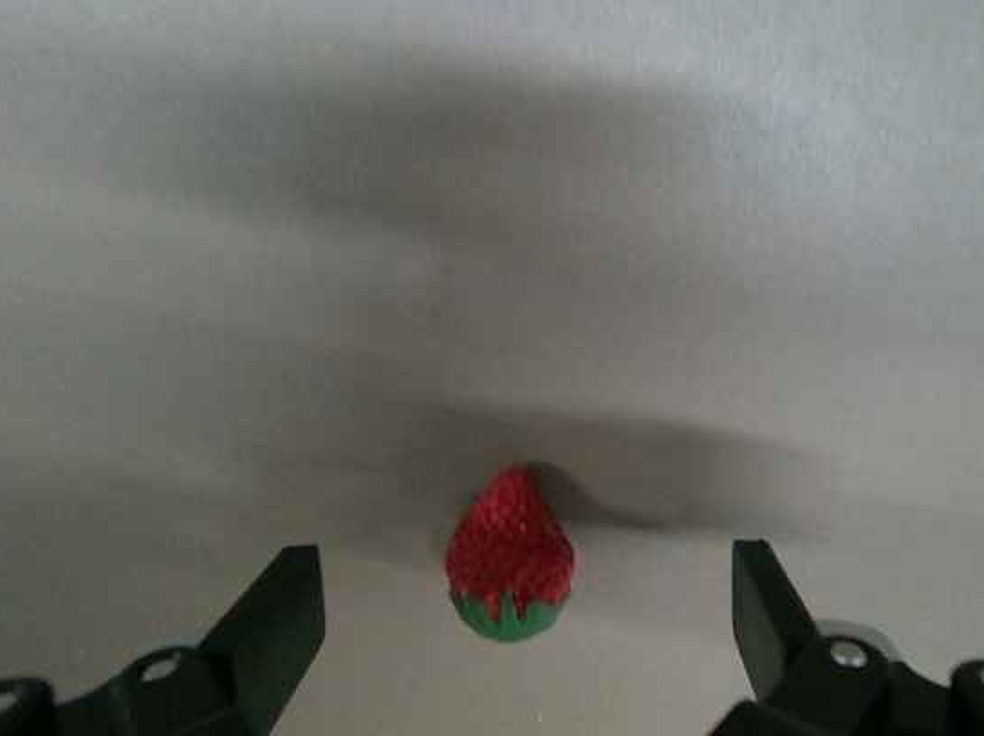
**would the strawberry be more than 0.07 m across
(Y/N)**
N.

